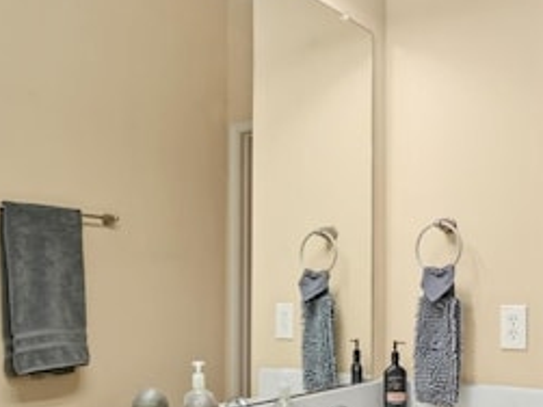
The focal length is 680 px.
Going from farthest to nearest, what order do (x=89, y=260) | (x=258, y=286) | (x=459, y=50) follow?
(x=459, y=50) > (x=258, y=286) > (x=89, y=260)

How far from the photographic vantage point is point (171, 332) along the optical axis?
4.79 feet

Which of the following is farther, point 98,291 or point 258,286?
point 258,286

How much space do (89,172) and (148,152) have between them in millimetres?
140

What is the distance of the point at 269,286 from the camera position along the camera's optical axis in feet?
5.67

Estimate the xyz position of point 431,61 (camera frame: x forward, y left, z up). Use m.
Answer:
(2.06, -0.49, 0.42)

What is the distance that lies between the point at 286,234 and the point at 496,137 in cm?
65

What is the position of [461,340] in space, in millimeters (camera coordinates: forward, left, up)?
(1817, -532, -384)

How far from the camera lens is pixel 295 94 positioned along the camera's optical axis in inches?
75.1

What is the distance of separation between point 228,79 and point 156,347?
0.65 m

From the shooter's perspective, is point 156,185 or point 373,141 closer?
point 156,185

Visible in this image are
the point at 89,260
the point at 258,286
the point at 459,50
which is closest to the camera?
the point at 89,260

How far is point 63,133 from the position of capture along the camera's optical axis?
1342mm

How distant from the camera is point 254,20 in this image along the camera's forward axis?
1772 mm

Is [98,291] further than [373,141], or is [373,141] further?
[373,141]

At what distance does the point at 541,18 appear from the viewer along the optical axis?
1.82 metres

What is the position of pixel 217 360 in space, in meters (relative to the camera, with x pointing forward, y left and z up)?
(1.54, 0.12, -0.35)

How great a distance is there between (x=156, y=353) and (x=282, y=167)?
0.62 m

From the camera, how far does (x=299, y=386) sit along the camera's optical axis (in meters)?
1.76

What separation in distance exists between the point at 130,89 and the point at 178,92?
0.43ft

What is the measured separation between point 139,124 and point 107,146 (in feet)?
0.30

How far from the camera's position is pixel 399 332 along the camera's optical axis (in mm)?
1998

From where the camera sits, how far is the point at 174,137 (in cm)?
153
